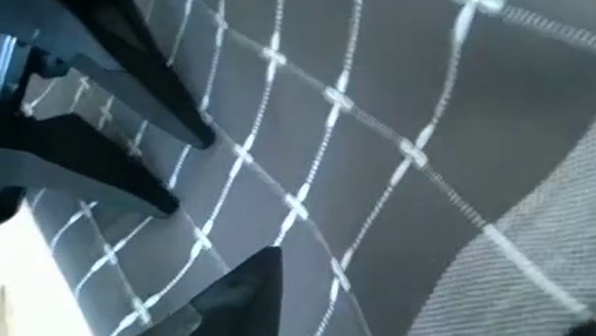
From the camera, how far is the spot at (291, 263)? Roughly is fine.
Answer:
15 cm
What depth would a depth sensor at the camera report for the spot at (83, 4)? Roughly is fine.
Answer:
16 cm
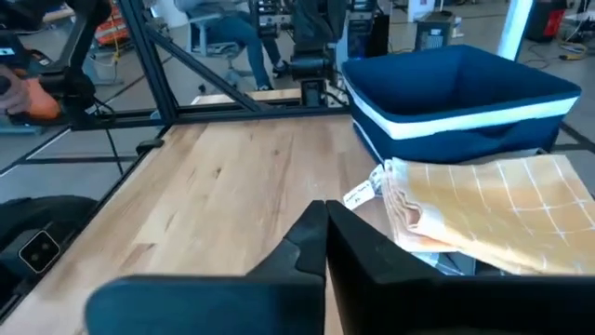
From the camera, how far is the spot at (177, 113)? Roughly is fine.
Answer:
81 cm
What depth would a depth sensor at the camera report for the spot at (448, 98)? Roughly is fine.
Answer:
68 cm
